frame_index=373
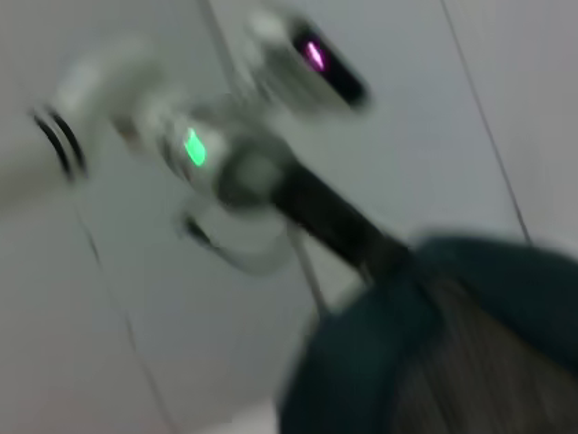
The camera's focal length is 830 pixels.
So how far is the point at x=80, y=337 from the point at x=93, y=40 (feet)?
1.8
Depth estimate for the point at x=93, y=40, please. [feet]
4.7
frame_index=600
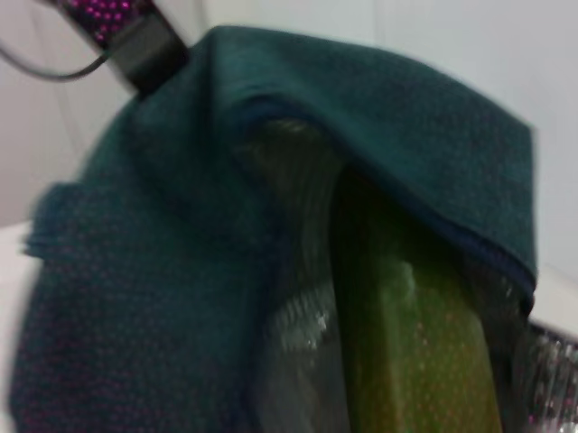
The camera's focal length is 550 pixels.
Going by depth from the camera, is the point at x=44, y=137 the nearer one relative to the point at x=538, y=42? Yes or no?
No
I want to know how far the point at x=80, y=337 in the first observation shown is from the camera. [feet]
5.1
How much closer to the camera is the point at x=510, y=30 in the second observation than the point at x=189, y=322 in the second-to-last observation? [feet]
3.6
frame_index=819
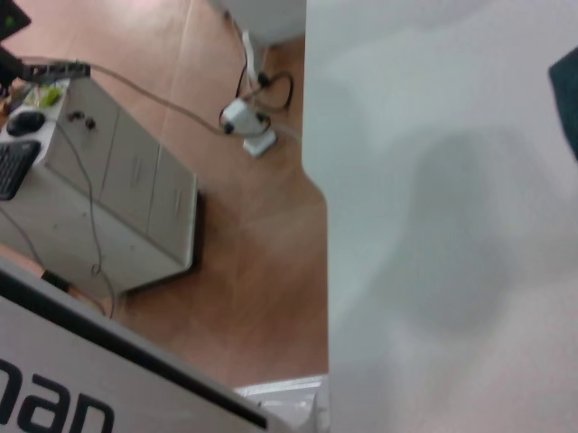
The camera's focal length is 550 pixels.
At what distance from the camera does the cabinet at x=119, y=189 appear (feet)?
4.5
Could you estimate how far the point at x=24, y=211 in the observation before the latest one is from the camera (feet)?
4.7
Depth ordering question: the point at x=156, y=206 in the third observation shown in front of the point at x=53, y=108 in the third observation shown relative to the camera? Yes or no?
No
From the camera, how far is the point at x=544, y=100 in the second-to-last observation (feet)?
1.5
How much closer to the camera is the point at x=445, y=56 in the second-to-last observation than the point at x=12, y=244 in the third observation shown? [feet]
2.8
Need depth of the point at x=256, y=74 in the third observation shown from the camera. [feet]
5.8
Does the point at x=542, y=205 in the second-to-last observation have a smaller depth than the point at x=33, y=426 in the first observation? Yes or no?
Yes
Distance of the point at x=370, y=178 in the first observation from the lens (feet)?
3.8
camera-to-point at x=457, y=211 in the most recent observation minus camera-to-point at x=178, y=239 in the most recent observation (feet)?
-3.7
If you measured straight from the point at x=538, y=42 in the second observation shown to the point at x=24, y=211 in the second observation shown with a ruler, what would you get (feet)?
4.4
